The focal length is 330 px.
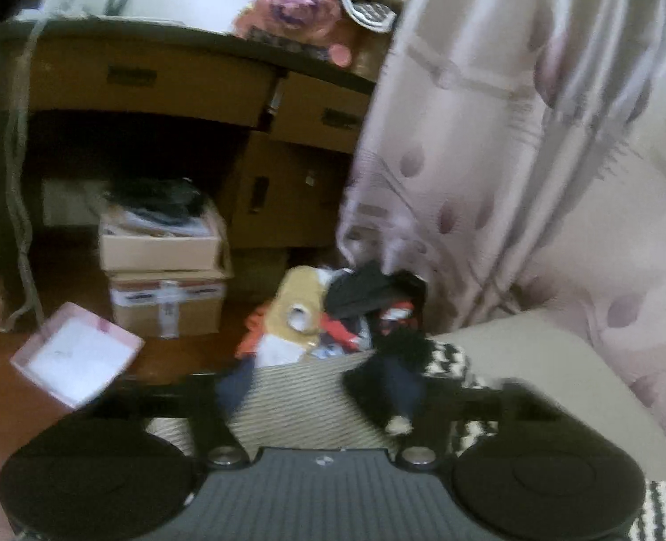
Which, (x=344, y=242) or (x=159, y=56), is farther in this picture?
(x=344, y=242)

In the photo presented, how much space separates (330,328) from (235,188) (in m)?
0.37

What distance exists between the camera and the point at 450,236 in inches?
25.75

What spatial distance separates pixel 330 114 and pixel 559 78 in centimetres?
45.5

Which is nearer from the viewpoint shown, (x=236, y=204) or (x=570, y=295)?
(x=570, y=295)

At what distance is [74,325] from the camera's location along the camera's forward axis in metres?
0.61

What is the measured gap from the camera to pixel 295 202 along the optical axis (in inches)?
29.98

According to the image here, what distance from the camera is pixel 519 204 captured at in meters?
0.48

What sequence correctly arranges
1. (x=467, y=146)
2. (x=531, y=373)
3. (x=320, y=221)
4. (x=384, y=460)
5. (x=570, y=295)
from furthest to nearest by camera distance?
(x=320, y=221), (x=467, y=146), (x=570, y=295), (x=531, y=373), (x=384, y=460)

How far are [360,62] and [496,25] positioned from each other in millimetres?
328

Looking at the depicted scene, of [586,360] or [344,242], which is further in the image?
[344,242]

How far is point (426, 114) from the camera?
0.64m

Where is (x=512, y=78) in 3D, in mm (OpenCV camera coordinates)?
(334, -355, 460)

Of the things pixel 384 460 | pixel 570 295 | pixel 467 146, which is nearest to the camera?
pixel 384 460

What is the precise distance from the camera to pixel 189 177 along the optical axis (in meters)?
0.83

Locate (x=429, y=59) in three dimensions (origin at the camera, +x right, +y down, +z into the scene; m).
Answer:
(0.215, -0.464, 0.589)

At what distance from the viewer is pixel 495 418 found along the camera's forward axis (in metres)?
0.07

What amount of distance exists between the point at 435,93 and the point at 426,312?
497mm

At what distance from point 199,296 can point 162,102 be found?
45.8 centimetres

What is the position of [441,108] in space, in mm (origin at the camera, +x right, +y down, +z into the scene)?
(235, -351, 622)

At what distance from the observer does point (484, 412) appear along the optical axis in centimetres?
7.5

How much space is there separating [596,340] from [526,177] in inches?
12.26

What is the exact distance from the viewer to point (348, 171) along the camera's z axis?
74.6 centimetres
